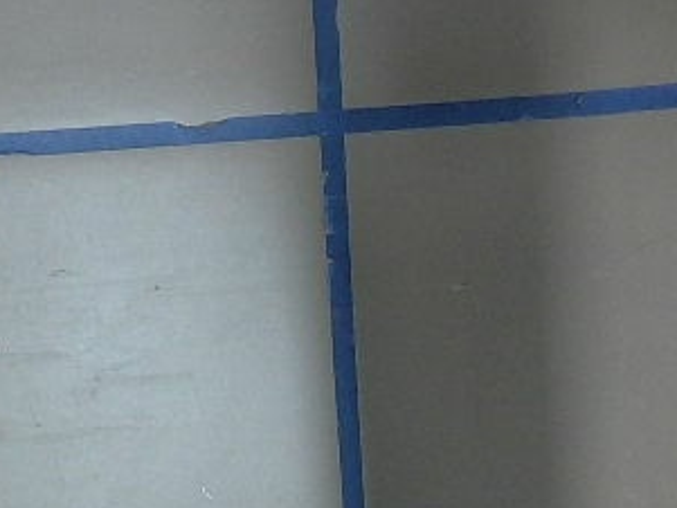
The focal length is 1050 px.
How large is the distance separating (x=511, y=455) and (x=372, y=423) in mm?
65

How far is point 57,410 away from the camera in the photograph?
458 millimetres

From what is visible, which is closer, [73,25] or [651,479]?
[73,25]

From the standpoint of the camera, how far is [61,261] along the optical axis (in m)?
0.443

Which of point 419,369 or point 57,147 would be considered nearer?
point 57,147

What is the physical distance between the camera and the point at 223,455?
0.466 m

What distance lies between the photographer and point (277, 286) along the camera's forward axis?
1.474 ft

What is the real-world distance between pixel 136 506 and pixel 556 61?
26.5 centimetres

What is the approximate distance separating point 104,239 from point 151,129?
0.166 feet

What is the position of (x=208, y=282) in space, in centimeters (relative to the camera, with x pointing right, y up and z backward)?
(-5.6, -1.2, -44.7)

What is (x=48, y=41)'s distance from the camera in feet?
1.388

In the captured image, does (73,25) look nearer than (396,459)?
Yes

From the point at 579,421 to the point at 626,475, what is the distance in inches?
1.40

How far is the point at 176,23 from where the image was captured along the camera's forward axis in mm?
423

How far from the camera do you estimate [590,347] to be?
1.511 ft

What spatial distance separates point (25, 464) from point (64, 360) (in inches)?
2.08

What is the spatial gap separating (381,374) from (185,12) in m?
0.172

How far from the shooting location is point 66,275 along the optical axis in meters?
0.444

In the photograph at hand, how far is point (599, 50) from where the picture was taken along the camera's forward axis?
1.417 ft

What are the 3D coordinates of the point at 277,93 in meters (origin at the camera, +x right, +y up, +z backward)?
(-0.025, 0.065, -0.431)

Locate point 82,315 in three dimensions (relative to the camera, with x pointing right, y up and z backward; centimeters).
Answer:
(-11.0, -2.7, -44.9)
